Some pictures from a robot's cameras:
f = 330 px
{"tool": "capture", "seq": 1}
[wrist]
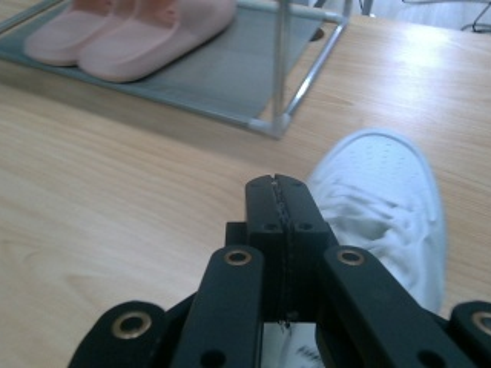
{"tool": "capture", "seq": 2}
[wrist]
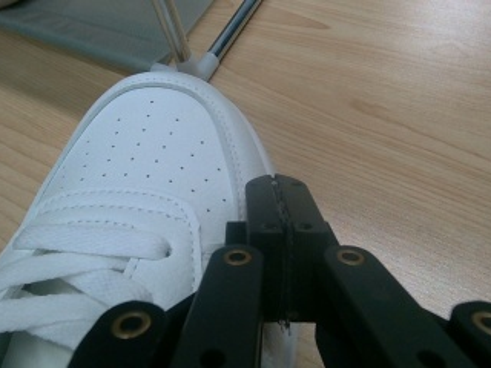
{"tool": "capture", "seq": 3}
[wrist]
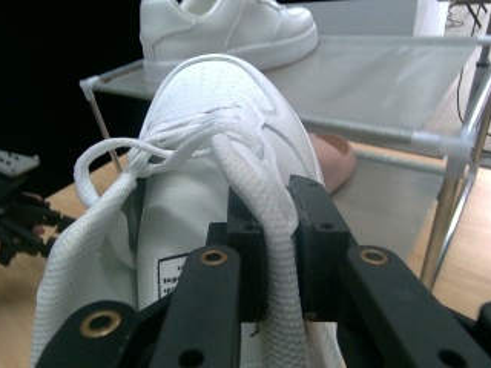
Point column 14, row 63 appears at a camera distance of 1087 mm.
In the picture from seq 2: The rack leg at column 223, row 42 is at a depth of 213 mm.
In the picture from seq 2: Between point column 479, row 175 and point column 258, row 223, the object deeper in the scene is point column 479, row 175.
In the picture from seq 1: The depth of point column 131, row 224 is 275 mm.
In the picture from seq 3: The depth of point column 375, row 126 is 250 mm.
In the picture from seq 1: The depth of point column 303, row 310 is 79 mm.
